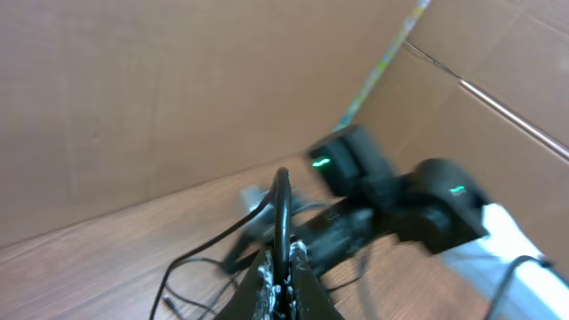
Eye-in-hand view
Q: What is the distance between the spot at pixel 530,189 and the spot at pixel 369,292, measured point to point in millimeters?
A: 505 mm
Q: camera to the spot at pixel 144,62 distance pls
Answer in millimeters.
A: 457 mm
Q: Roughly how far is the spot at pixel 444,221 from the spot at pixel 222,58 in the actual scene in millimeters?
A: 461 mm
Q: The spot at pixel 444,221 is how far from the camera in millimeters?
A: 255 mm
